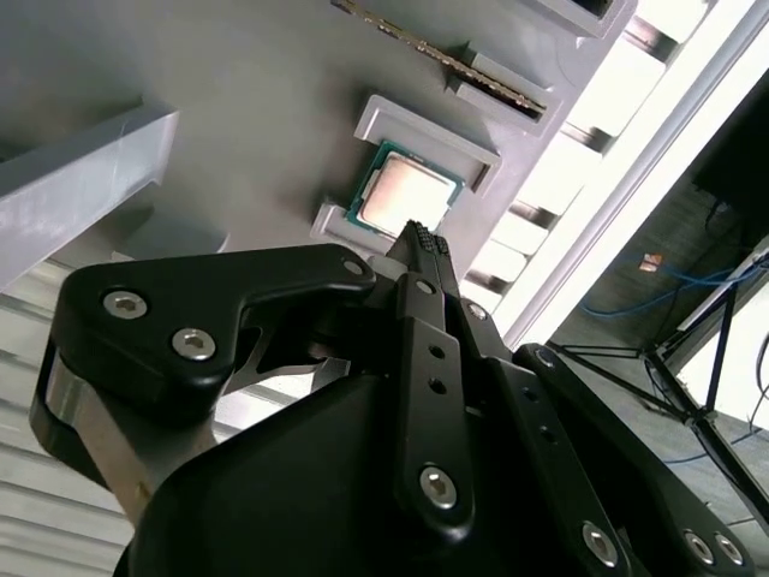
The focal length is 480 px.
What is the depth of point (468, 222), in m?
0.213
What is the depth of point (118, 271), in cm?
7.9
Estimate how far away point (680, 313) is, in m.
1.235
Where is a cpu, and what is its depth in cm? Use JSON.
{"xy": [404, 192], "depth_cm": 19.2}
